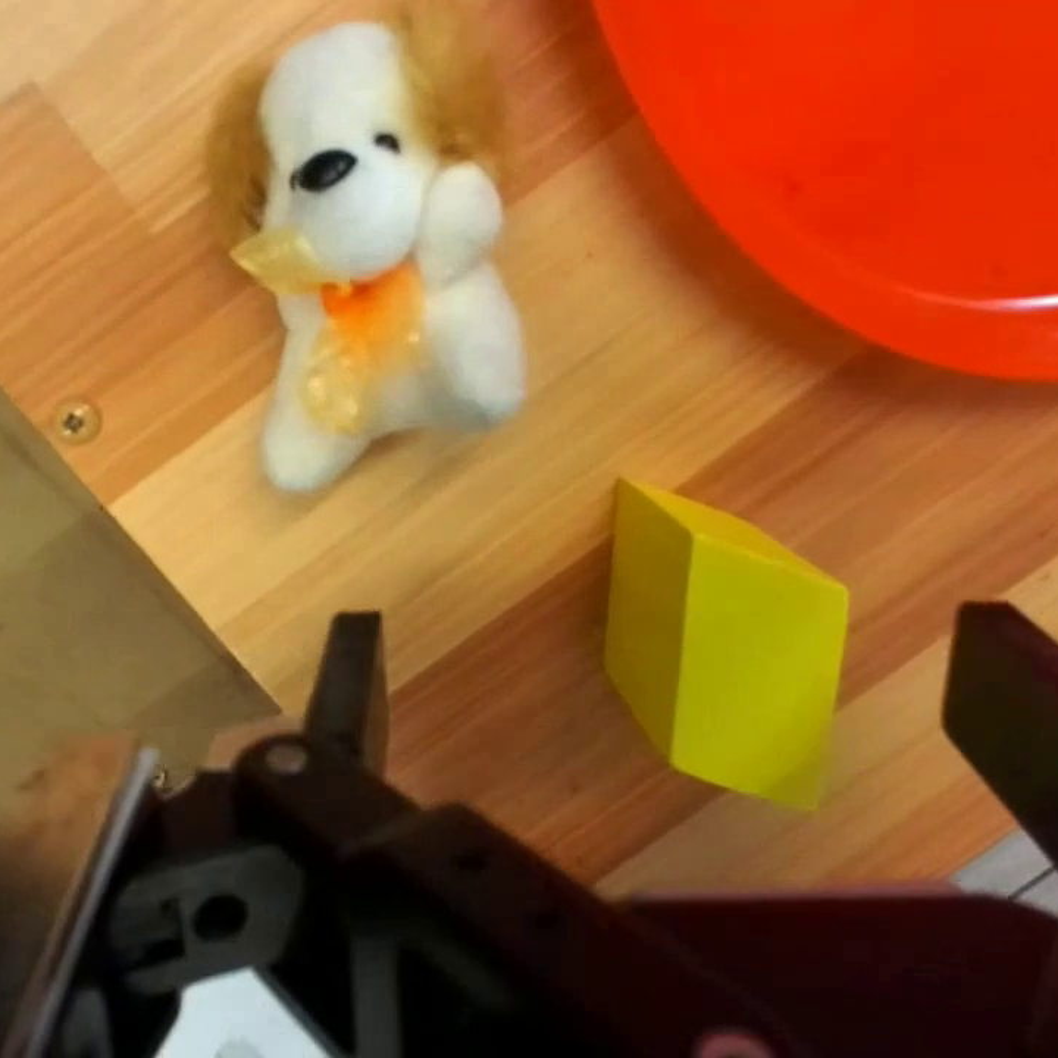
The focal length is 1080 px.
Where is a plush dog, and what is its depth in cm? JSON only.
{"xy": [356, 134], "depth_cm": 15.0}
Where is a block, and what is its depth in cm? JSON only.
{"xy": [729, 614], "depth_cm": 15.1}
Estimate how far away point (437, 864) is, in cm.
9.0
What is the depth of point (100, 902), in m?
0.093
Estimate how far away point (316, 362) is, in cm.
16.2
